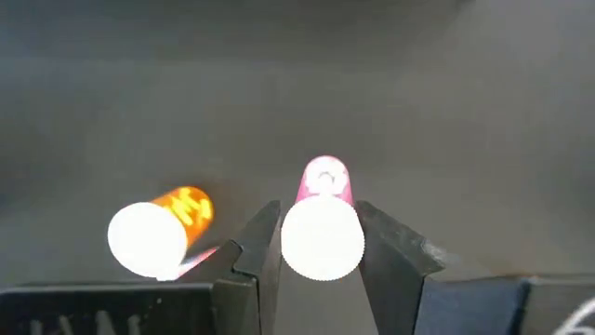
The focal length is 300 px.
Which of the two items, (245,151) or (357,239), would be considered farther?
(245,151)

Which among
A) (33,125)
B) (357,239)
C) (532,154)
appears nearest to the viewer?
(357,239)

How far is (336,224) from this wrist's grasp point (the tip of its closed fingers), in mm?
25

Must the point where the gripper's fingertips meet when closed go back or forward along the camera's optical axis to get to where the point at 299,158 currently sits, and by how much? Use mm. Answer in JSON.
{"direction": "forward", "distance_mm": 130}

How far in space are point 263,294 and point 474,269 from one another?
1.78 inches

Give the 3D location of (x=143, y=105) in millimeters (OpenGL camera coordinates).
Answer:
(-124, 52, -246)

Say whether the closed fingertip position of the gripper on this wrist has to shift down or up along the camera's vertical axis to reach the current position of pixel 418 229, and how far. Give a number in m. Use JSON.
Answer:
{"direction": "down", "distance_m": 0.030}

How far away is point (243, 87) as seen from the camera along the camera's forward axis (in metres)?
0.23

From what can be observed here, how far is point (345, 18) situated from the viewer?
0.718 ft

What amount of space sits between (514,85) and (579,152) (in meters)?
0.07

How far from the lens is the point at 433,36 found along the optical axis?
214 millimetres

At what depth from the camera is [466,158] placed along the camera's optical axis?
22.5 centimetres

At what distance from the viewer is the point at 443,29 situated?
213mm

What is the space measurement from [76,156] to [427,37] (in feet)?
0.98

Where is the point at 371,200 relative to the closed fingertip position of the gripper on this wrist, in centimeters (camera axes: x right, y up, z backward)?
(4.9, -0.7, -12.8)

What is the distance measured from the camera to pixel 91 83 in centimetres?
24.7

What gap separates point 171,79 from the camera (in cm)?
24.0

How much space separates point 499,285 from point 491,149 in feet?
0.72

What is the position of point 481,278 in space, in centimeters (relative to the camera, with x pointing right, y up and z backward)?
(3.2, -1.9, -5.2)

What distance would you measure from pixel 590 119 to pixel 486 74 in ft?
0.26

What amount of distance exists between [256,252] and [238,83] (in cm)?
19.1

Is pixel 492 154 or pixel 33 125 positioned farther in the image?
pixel 33 125

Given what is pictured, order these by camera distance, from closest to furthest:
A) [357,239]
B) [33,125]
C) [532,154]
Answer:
[357,239]
[532,154]
[33,125]

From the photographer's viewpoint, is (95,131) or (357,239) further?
(95,131)

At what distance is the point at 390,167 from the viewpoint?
9.14 inches

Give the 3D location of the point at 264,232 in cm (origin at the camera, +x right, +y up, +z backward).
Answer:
(-0.8, -1.7, -7.9)

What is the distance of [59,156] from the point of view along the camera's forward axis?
0.26 meters
